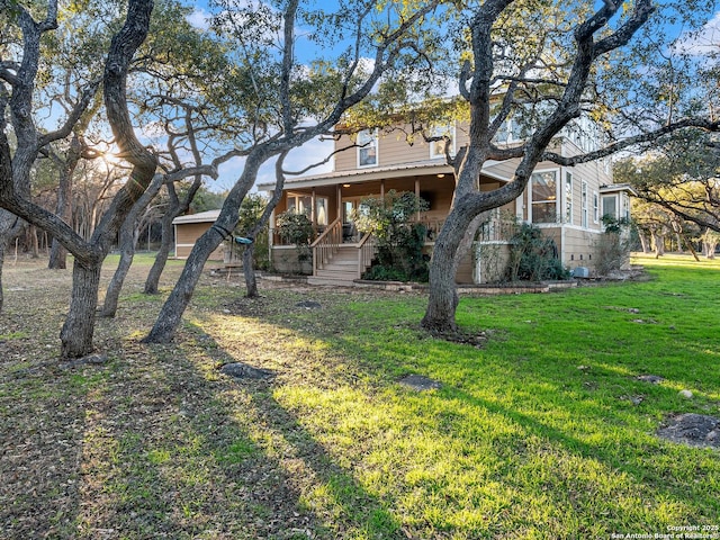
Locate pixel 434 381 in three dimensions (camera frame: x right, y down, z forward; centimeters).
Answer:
(81, 122, 457)

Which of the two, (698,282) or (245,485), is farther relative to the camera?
(698,282)

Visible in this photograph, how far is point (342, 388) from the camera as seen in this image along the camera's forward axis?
437 centimetres

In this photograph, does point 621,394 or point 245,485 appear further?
point 621,394

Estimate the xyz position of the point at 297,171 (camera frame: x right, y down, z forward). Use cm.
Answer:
(-182, -286, 1223)

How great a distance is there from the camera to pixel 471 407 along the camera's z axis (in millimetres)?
3812

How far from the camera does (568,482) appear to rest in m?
2.67

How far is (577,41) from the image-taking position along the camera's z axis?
532 cm

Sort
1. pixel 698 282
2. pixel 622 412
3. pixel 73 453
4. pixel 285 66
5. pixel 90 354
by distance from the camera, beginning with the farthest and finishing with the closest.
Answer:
pixel 698 282
pixel 285 66
pixel 90 354
pixel 622 412
pixel 73 453

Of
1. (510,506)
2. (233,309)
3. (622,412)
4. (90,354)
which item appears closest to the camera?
(510,506)

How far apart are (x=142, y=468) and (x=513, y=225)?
1185cm

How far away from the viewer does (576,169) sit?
15695 mm

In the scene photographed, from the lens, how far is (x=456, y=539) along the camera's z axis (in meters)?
2.18

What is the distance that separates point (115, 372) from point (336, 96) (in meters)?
8.23

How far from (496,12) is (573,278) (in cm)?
1017

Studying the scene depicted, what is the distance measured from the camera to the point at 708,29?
7.23 m

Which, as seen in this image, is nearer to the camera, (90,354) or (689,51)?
(90,354)

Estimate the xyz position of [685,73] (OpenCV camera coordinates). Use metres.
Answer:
(5.89, -3.55, 7.61)

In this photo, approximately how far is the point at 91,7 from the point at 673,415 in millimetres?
11853

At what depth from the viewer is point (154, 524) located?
91.5 inches

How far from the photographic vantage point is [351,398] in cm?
408

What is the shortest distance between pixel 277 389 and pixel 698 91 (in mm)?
9138

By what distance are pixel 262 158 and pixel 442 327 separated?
3.99 metres
